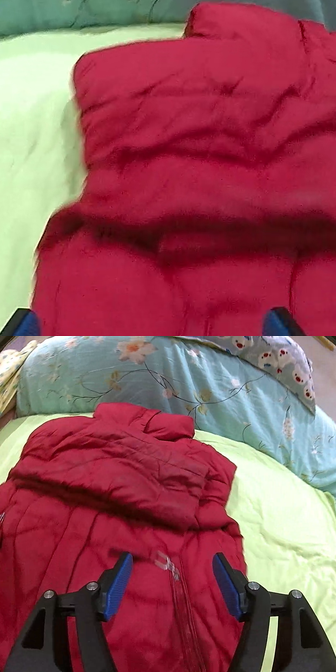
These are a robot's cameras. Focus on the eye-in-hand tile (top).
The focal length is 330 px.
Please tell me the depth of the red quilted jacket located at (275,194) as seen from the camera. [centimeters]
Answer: About 18.5 centimeters from the camera.
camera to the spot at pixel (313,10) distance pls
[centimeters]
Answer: That's 41.3 centimeters.
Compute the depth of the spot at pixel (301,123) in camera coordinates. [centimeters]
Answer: 21.3 centimeters from the camera.
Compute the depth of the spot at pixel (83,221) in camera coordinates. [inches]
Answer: Roughly 8.0 inches from the viewpoint.
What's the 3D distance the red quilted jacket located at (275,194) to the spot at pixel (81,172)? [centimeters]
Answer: ~16.0 centimeters
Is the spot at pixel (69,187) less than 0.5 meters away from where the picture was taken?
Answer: Yes
